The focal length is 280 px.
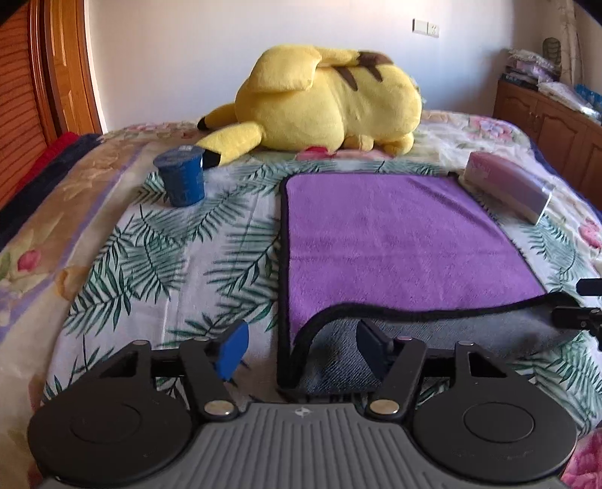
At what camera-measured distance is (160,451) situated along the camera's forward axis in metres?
0.041

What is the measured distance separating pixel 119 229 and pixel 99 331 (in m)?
0.146

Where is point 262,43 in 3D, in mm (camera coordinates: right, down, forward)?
(-207, -1091, 1079)

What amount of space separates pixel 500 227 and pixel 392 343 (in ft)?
1.024

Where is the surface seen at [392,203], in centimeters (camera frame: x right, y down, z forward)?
(10.9, -7.0, 32.6)

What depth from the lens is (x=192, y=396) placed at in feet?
0.210

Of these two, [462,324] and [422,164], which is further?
[422,164]

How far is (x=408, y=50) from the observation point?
111.3 centimetres

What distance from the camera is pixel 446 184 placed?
37.4 centimetres

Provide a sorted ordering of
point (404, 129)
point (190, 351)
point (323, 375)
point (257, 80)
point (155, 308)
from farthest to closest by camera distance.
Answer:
point (404, 129) > point (257, 80) > point (155, 308) > point (323, 375) > point (190, 351)

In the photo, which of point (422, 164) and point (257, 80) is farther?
point (422, 164)

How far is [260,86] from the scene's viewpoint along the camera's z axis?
390mm

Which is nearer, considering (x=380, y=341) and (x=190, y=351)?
(x=190, y=351)

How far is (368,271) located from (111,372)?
20.9cm

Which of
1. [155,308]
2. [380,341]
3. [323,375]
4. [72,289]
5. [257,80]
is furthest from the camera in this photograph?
[257,80]

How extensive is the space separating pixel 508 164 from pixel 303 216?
335mm

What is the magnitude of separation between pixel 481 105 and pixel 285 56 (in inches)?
62.70

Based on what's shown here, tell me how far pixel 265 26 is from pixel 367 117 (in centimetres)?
108.9

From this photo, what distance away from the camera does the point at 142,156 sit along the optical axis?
18.66 inches

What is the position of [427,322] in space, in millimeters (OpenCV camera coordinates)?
(88, 44, 182)

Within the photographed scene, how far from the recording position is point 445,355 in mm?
88

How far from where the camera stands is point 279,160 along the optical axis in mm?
449

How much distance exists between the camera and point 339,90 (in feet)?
1.481
